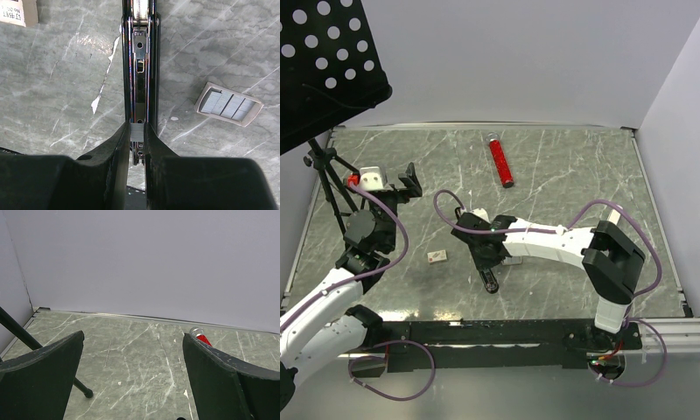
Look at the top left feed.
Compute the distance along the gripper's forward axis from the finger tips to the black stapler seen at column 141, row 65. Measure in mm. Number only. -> 34
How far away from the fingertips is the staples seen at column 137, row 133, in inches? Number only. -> 0.3
